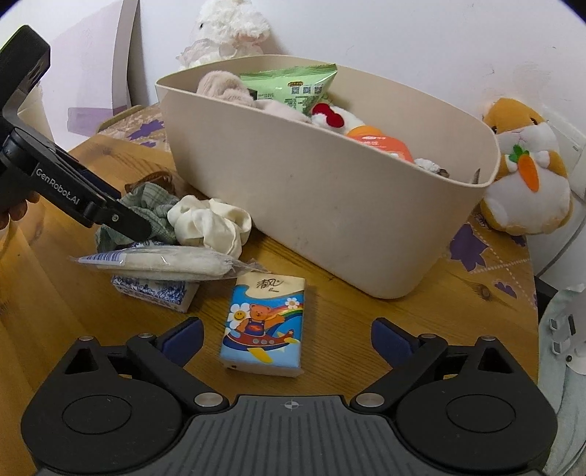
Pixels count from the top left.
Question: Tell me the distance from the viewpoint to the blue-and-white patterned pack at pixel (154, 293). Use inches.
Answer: The camera sees the blue-and-white patterned pack at pixel (154, 293) at a depth of 6.5 in.

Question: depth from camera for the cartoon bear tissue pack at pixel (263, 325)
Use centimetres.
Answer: Looking through the camera, the cartoon bear tissue pack at pixel (263, 325) is about 15.5 cm away.

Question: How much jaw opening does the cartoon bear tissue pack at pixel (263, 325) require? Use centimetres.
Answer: The cartoon bear tissue pack at pixel (263, 325) is approximately 4.5 cm in width.

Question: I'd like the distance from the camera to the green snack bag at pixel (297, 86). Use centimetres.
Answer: From where the picture was taken, the green snack bag at pixel (297, 86) is about 25.0 cm away.

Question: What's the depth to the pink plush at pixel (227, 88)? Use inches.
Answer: In camera coordinates, the pink plush at pixel (227, 88) has a depth of 6.4 in.

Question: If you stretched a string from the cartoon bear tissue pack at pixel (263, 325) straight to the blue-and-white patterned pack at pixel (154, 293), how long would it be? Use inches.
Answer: Between the cartoon bear tissue pack at pixel (263, 325) and the blue-and-white patterned pack at pixel (154, 293), the distance is 3.0 in.

